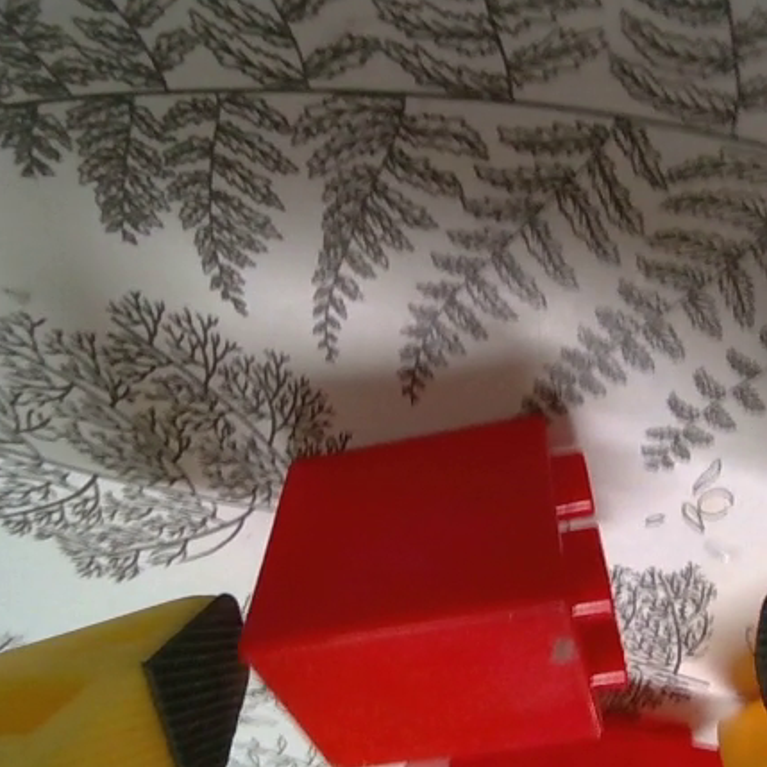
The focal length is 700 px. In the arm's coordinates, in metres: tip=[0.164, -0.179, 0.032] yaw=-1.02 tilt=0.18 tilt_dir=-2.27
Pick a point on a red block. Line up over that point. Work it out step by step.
Red block: at (431, 621)
Going straight down, the gripper lands at: (500, 626)
Gap right in the picture: about -0.008 m
Gap up in the picture: about 0.016 m
Picture right, in the arm's axes = (cos(yaw), sin(yaw)) = (cos(-1.02), sin(-1.02)) = (0.523, -0.852)
Picture up, in the arm's axes = (-sin(yaw), cos(yaw)) = (0.852, 0.523)
Move = gap right * picture right + gap up * picture up = -0.008 * (0.523, -0.852) + 0.016 * (0.852, 0.523) = (0.009, 0.015) m
New position = tip + move = (0.164, -0.179) + (0.009, 0.015) = (0.173, -0.164) m
Distance to move = sqrt(0.009^2 + 0.015^2) = 0.017 m
Lined up before moving (within 0.02 m)? 0.017 < 0.02, so yes
